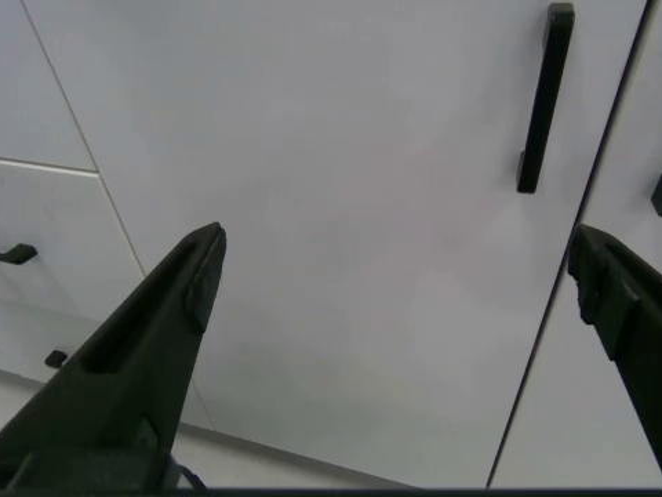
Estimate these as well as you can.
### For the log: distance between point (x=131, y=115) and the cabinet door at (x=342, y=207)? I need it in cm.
17.5 cm

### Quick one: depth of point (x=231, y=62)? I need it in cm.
29.9 cm

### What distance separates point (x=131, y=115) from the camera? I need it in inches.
13.9 in

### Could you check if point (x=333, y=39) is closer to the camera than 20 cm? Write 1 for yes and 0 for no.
0

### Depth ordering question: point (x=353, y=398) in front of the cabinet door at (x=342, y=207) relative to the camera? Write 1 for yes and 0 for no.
0

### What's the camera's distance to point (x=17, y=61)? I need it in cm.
35.9 cm

